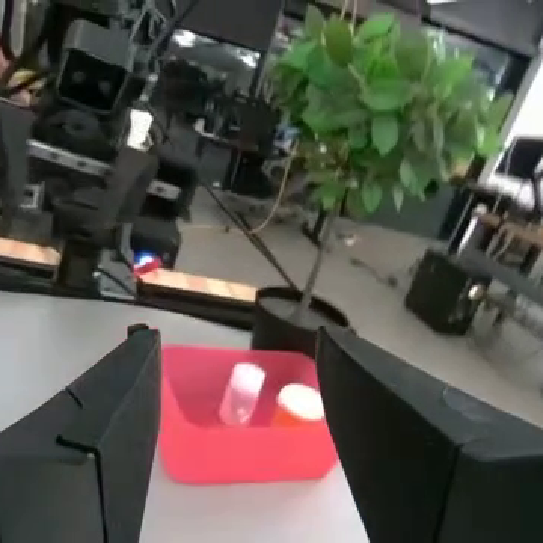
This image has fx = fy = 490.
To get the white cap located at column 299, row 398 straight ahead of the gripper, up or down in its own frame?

down

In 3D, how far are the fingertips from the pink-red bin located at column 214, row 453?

~32.2 centimetres

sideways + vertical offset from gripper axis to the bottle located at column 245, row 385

right by 2.8 centimetres, down by 21.8 centimetres

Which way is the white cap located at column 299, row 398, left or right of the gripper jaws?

right

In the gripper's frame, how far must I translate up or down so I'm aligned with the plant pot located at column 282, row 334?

down by 20.6 centimetres

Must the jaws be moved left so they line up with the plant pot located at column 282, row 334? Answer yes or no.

no

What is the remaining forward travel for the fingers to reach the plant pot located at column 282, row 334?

~39.0 centimetres

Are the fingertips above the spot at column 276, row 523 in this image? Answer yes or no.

yes

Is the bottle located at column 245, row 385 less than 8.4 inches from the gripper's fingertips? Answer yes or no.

no

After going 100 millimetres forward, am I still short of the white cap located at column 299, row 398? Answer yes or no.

yes

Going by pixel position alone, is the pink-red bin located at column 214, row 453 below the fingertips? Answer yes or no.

yes

